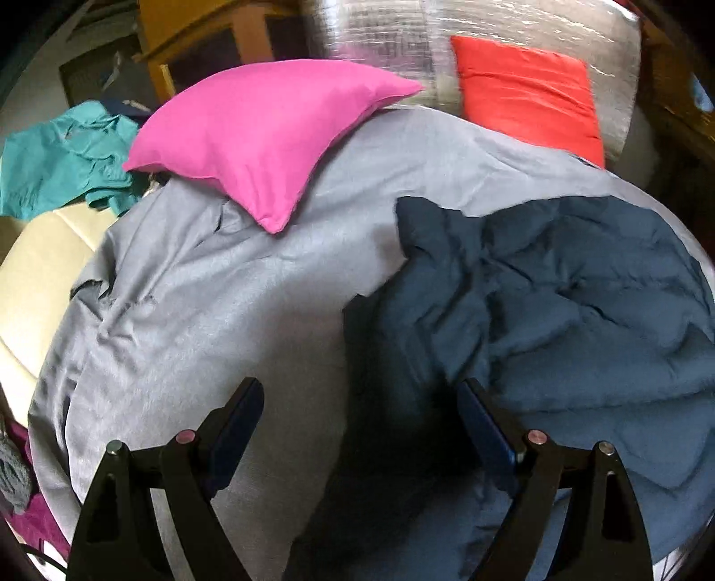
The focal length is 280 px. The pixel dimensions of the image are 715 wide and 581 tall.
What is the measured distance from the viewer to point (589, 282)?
13.9 centimetres

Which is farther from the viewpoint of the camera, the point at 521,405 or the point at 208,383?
the point at 208,383

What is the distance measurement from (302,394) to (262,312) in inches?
3.48

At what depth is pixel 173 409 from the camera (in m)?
0.187

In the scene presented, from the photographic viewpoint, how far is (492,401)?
8.8 centimetres

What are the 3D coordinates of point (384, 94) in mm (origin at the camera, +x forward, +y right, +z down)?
(311, 40, -306)

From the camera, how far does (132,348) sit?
245mm

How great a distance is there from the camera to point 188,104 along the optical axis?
244mm

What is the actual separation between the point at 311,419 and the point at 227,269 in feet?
0.650

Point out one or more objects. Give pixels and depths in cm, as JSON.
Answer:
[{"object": "grey sheet", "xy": [201, 313], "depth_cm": 24.8}, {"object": "pink cushion", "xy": [268, 130], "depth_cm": 23.9}, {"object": "navy jacket", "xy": [559, 313], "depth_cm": 13.2}]

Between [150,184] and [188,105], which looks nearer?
[188,105]

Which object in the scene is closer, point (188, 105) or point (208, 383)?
point (208, 383)

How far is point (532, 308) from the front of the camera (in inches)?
5.32

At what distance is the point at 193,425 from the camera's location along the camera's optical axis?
7.00 inches

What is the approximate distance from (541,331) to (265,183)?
0.269m

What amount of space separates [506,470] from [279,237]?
0.296m

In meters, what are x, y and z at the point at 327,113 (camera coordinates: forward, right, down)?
(0.262, -0.035, -0.224)

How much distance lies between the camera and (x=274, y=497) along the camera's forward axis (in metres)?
0.143
